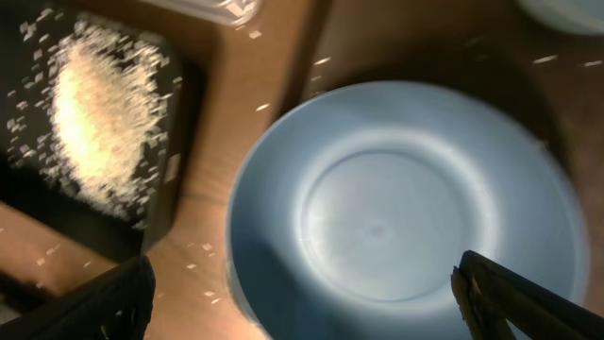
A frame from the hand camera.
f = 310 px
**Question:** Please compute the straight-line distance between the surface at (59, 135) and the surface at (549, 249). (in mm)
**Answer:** Approximately 402mm

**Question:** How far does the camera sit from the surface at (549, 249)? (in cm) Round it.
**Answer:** Approximately 17cm

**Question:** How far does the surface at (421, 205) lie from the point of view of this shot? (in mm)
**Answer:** Approximately 216mm

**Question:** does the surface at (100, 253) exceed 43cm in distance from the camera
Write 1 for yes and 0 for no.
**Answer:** 0

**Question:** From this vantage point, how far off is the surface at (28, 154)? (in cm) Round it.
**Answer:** Approximately 31cm

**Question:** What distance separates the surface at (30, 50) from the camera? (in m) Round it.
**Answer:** Approximately 0.29m

